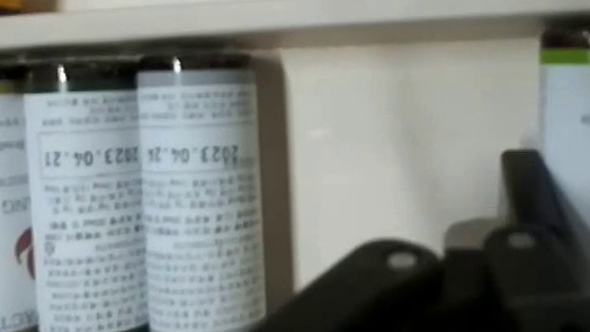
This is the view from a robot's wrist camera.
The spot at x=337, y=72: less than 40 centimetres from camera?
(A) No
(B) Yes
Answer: (B)
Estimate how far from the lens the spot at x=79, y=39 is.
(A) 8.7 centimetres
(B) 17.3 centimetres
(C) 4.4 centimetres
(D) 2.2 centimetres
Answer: (B)
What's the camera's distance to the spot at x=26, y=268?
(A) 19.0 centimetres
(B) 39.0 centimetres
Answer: (A)
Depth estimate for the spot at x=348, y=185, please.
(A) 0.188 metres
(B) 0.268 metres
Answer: (A)
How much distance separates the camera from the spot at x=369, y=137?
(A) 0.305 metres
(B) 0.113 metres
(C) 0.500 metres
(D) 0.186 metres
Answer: (D)
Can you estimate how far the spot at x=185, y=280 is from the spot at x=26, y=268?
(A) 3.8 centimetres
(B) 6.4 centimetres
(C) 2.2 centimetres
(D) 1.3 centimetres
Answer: (A)
